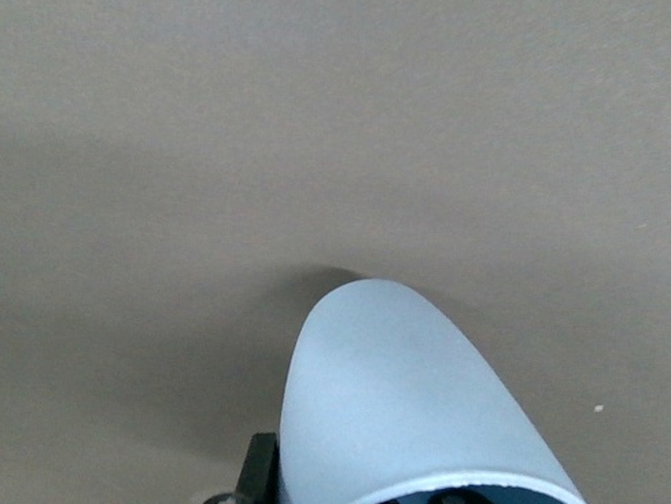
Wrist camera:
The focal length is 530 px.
- What's farther from the viewpoint: the spot at pixel (426, 62) or the light-blue cup near (408, 420)?
- Looks like the spot at pixel (426, 62).
- Does the camera see the spot at pixel (574, 106) from a shorter distance than the spot at pixel (456, 371)? (yes/no)
- no
- Which of these is closer to the viewer: the spot at pixel (314, 28) or the spot at pixel (446, 387)?
- Should be the spot at pixel (446, 387).
- Find the distance between the spot at pixel (361, 150) and the camera. Give it in centimetres.
- It's about 21.6 cm away.
- I want to know how far the spot at pixel (29, 73) is from the camera. Give it in centimetres.
- Roughly 20.8 cm from the viewpoint.
